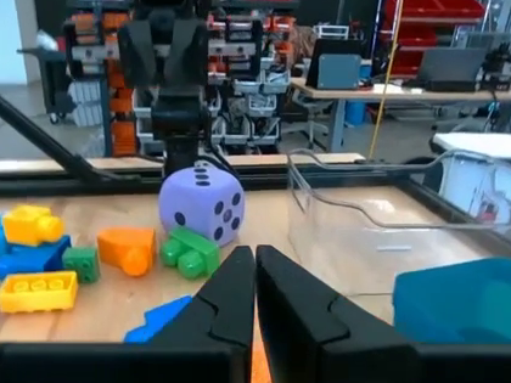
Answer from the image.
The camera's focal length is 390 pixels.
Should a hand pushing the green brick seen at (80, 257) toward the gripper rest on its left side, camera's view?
yes

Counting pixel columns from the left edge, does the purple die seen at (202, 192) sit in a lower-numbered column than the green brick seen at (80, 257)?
no

